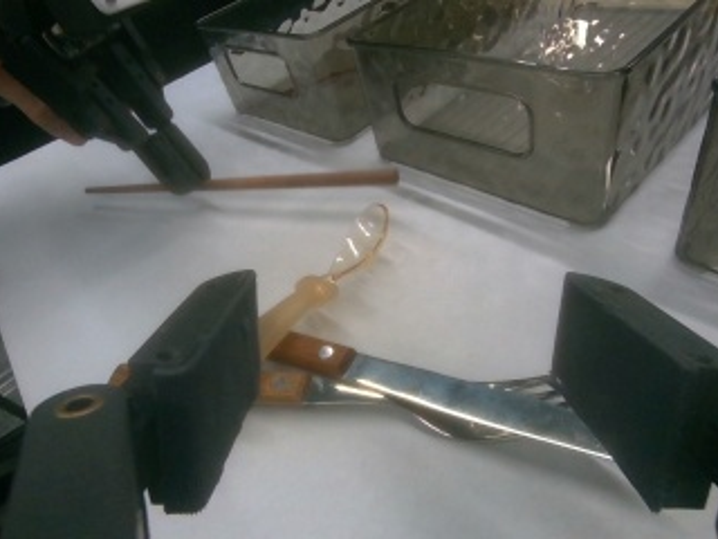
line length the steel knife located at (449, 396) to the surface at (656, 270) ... 10.8 centimeters
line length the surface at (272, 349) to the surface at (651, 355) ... 15.3 centimeters
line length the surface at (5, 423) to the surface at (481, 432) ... 125.7 centimeters
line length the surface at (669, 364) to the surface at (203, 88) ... 50.4 centimeters
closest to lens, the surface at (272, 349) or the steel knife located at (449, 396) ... the steel knife located at (449, 396)
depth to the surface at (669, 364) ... 7.0 centimeters
